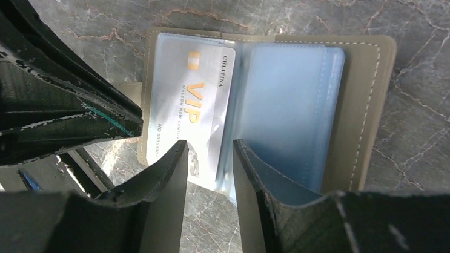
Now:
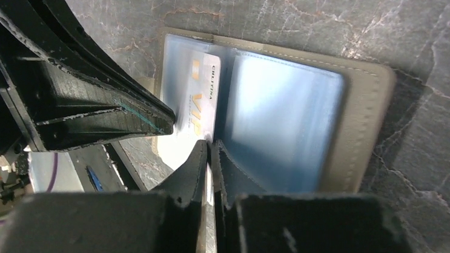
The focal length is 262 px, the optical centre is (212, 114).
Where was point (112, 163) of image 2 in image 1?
[67, 167]
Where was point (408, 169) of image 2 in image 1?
[425, 181]
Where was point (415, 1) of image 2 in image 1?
[448, 56]
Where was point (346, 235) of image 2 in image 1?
on the gripper
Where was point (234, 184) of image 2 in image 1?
on the gripper
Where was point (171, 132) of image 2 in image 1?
moved
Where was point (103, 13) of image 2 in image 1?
out of view
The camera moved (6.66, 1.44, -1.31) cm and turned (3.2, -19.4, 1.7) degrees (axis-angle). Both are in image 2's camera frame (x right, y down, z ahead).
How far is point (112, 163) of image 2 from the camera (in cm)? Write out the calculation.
Same point in image 1: (67, 167)
Lens distortion: small
Corrected for the turn = (67, 167) rotated by (-3.2, 19.4, -1.7) degrees = (168, 178)
Parallax in x = 168 − 112 = 56 px
Pixels from centre = 168 − 212 = -44 px
Depth = (focal length × move right − pixels from centre × move ahead) / parallax = (262 × 6.66 − (-44) × (-1.31)) / 56 = (1744.92 − 57.64) / 56 = 1687.28 / 56 = 30.1 cm
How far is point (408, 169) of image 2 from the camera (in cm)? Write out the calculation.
Same point in image 1: (425, 181)
Lens distortion: small
Corrected for the turn = (425, 181) rotated by (-3.2, 19.4, -1.7) degrees = (652, 223)
Parallax in x = 652 − 408 = 244 px
Pixels from centre = 652 − 212 = 440 px
Depth = (focal length × move right − pixels from centre × move ahead) / parallax = (262 × 6.66 − 440 × (-1.31)) / 244 = (1744.92 − (-576.4)) / 244 = 2321.32 / 244 = 9.5 cm
